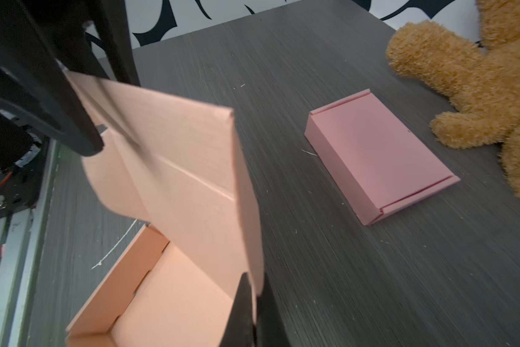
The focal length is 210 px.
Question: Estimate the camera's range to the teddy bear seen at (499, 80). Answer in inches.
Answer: 10.5

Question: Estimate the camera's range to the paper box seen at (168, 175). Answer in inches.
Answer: 4.1

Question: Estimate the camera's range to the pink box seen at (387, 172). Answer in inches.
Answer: 9.3

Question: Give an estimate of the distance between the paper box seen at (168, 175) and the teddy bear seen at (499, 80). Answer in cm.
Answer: 41.1

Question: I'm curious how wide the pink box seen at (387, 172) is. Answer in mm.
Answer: 110

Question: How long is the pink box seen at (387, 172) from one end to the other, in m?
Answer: 0.156

